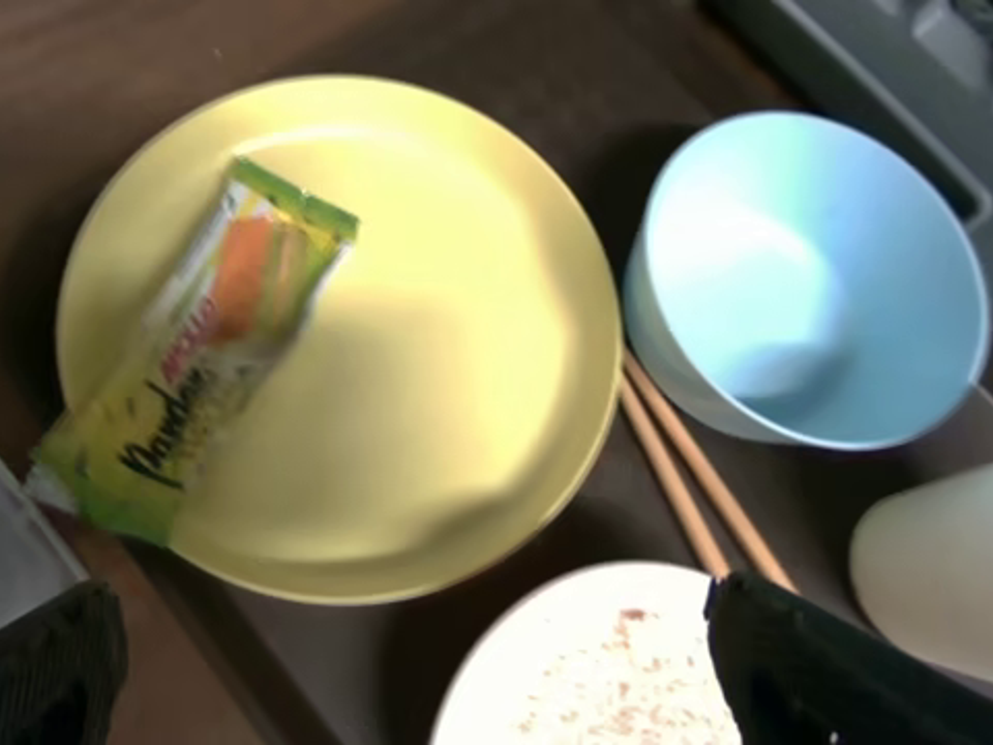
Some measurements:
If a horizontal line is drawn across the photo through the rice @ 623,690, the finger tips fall above it.
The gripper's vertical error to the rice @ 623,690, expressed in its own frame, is 11.2cm down.
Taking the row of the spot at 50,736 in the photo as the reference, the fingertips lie above it.
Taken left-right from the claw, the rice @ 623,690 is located 6.9cm to the right.
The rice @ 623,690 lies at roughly 21.3cm from the camera.
